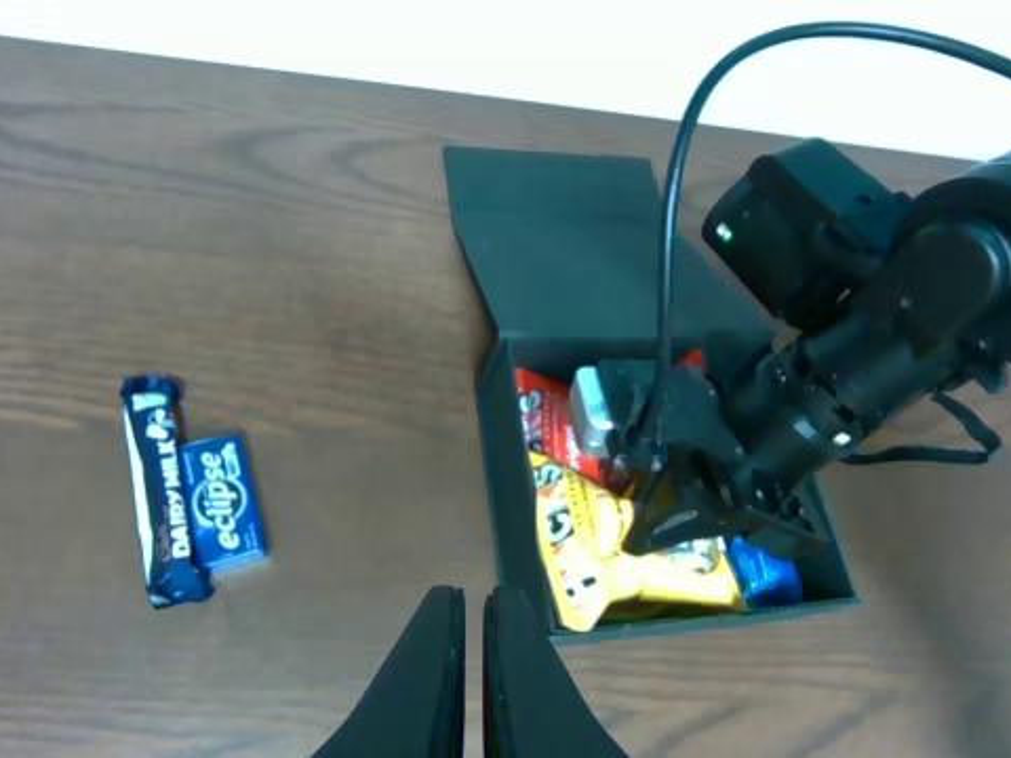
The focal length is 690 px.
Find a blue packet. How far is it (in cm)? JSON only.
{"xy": [228, 537], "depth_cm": 40.1}
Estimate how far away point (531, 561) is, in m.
0.400
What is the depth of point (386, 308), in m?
0.520
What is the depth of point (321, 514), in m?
0.442
